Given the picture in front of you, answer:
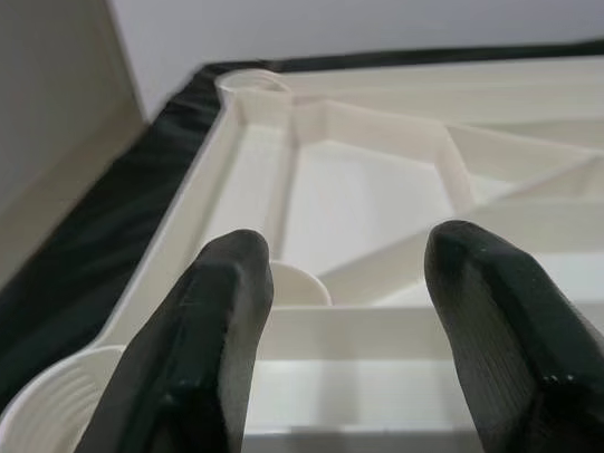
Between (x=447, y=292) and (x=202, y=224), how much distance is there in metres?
0.195

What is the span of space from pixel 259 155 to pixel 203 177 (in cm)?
6.7

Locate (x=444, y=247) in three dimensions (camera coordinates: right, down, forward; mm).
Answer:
(28, 4, 90)

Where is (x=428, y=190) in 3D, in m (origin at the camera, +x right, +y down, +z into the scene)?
(0.079, -0.023, 0.281)

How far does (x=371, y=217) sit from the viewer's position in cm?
26.4

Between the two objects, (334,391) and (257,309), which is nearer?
(257,309)

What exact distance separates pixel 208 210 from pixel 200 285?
0.209 m

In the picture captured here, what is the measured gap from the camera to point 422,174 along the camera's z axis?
0.300 metres

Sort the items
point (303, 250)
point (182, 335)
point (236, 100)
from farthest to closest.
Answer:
point (236, 100), point (303, 250), point (182, 335)

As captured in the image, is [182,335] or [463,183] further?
[463,183]

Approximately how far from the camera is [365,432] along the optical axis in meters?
0.131

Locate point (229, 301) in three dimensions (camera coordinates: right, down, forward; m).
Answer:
(-0.011, 0.011, 0.069)

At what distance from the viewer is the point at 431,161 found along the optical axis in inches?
12.04

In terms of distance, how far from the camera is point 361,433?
0.429 feet

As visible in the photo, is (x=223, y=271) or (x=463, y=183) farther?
(x=463, y=183)

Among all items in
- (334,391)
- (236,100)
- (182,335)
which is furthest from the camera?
(236,100)

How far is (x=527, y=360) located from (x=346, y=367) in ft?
0.357

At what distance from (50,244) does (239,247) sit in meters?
0.225

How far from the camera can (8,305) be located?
0.232 m

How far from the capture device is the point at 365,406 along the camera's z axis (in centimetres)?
14.3

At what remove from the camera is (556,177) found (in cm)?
25.1

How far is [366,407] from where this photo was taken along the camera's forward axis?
5.60 inches

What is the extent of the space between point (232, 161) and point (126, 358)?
27.6 cm
